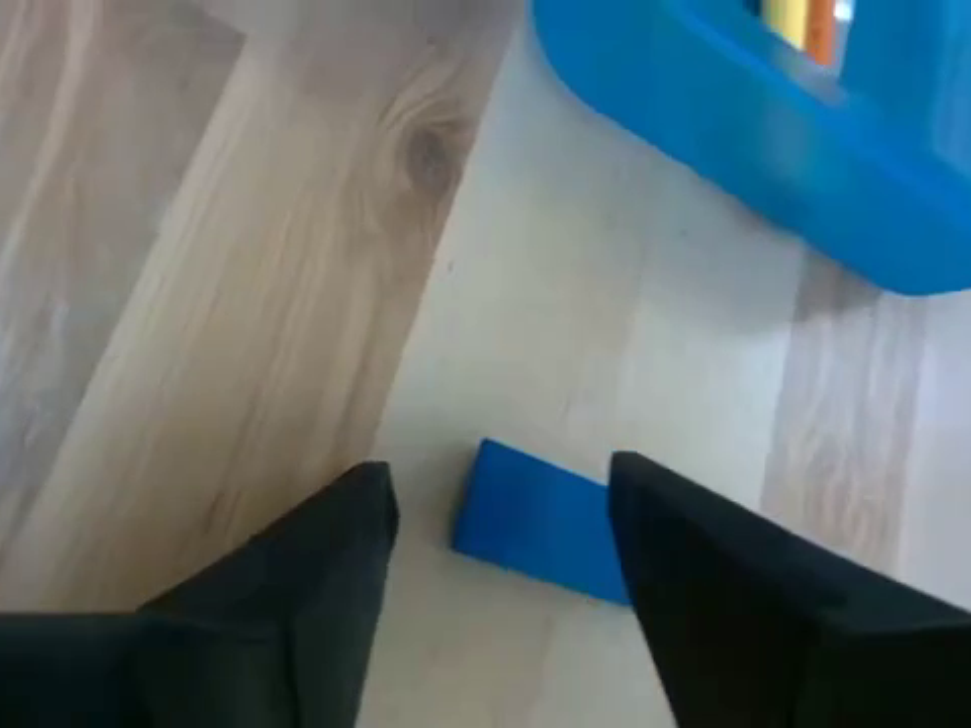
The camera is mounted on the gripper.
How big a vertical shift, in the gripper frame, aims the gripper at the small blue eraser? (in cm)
1.1 cm down
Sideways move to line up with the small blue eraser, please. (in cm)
0.8 cm to the right
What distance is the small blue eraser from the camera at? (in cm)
around 11.8 cm
